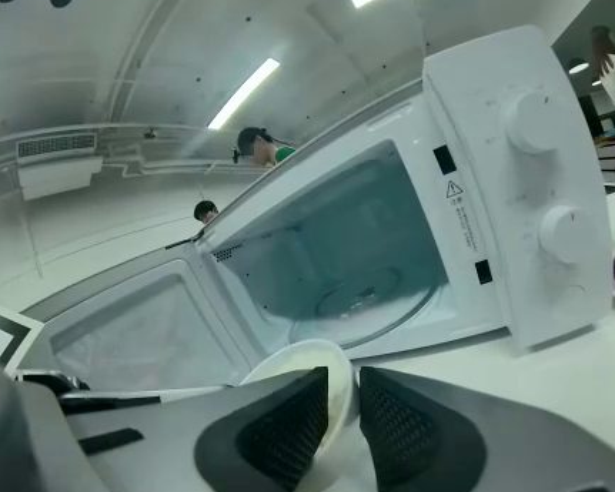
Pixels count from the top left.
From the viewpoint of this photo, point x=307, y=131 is 511.4 cm away.
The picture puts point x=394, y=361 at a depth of 21.6 cm.
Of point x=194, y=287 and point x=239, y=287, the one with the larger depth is point x=239, y=287.
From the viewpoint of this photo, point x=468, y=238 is 14.9 cm away.
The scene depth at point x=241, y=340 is 29.7 cm.
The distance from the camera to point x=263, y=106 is 372.6 cm.
